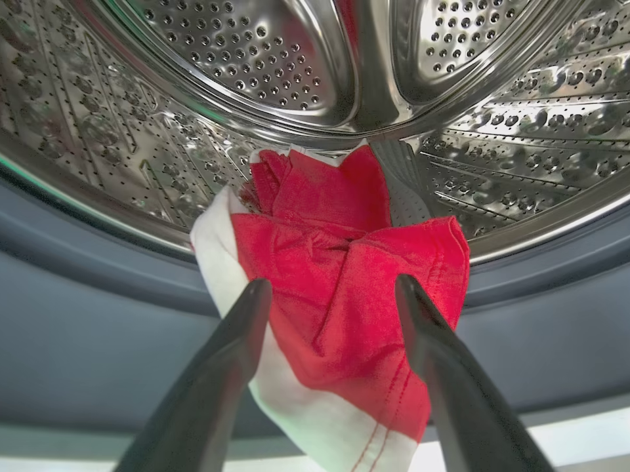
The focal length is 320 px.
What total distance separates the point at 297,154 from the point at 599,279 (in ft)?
0.900

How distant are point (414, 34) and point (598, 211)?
234 mm

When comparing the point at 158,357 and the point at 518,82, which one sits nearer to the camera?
the point at 158,357

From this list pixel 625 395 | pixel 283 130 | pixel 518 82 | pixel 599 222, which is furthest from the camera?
pixel 283 130

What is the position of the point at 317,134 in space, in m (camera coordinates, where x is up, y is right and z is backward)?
(0.120, 0.003, -0.381)

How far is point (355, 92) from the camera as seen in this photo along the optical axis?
1.125 feet

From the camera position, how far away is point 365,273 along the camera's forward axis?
6.51 inches

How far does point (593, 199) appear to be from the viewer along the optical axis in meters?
0.156

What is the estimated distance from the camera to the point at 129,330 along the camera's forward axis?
0.435 ft

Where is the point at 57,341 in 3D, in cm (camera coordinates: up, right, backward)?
(-3.5, -8.5, -11.1)

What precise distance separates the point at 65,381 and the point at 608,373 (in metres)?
0.203

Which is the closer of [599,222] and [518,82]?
[599,222]

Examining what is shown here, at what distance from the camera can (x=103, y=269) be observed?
13.8 centimetres

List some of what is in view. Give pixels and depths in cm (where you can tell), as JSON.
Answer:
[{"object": "grey-blue gasket", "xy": [54, 314], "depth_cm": 11.4}, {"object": "steel drum", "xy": [252, 59]}, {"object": "red clothes", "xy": [330, 262], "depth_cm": 17.8}]

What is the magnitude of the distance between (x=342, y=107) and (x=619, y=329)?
0.314m

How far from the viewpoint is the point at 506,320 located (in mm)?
158

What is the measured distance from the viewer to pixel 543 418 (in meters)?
0.128

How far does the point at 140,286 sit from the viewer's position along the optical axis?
0.485ft
